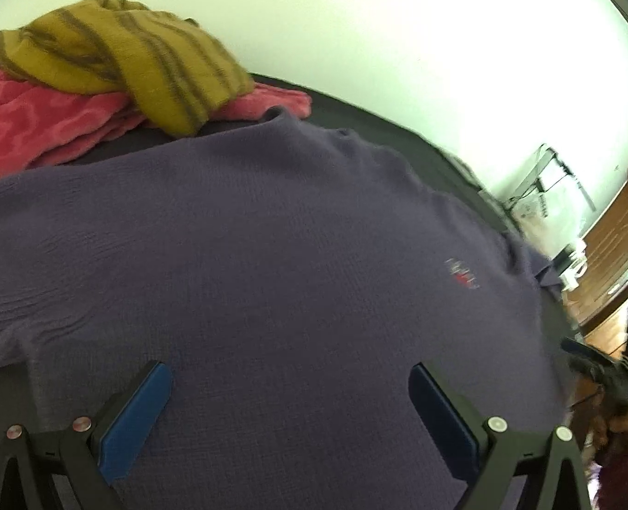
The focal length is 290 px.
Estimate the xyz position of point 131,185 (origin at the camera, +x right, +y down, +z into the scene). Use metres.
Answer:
(-0.132, -0.054, 0.172)

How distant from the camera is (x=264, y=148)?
0.796ft

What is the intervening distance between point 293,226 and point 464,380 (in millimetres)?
181

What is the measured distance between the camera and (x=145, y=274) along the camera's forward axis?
0.449 feet

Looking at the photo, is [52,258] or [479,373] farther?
[479,373]

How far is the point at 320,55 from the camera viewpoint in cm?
46.7

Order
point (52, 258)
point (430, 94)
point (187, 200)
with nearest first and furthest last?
1. point (52, 258)
2. point (187, 200)
3. point (430, 94)

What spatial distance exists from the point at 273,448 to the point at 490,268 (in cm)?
34.5

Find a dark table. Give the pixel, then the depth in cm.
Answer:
(414,136), 66.9 cm

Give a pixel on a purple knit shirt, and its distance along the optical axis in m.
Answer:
(248, 252), 0.178 m

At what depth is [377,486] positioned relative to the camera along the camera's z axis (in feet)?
0.360

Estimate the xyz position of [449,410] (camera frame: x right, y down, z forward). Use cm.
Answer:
(4.5, 4.9, 7.4)

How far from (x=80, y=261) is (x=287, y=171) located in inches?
7.27

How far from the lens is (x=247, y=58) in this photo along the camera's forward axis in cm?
43.0

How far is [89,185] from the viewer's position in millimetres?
156

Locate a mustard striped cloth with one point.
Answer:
(119, 53)

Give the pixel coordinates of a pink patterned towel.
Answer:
(8, 127)

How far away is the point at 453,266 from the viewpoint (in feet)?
0.918

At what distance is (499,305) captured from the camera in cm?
28.3

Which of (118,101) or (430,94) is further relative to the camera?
(430,94)

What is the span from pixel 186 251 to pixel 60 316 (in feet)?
0.278
